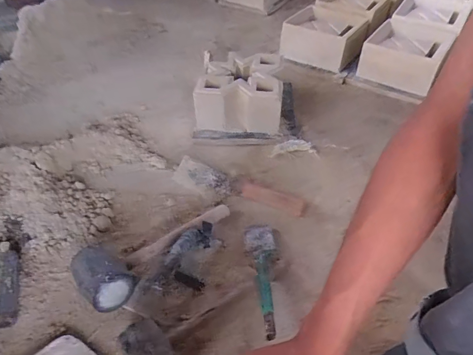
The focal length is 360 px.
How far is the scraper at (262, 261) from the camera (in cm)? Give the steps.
Edges: (250, 226), (275, 338)
True span ≈ 18.7 cm
Apparent span = √((275 − 250)² + (338 − 226)²) = 115 px
Depth = focal length × true span / apparent span = 360 × 18.7 / 115 = 58.5 cm
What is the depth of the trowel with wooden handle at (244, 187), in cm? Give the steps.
Edges: (175, 169), (300, 215)
True span ≈ 27.3 cm
Apparent span = √((300 − 175)² + (215 − 169)²) = 133 px
Depth = focal length × true span / apparent span = 360 × 27.3 / 133 = 73.9 cm
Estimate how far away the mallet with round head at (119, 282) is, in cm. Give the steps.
Edges: (70, 264), (229, 214)
True span ≈ 28.9 cm
Apparent span = √((229 − 70)² + (264 − 214)²) = 167 px
Depth = focal length × true span / apparent span = 360 × 28.9 / 167 = 62.3 cm
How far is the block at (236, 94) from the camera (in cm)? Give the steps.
Edges: (192, 93), (283, 93)
True span ≈ 22.9 cm
Apparent span = 283 − 192 = 91 px
Depth = focal length × true span / apparent span = 360 × 22.9 / 91 = 90.6 cm
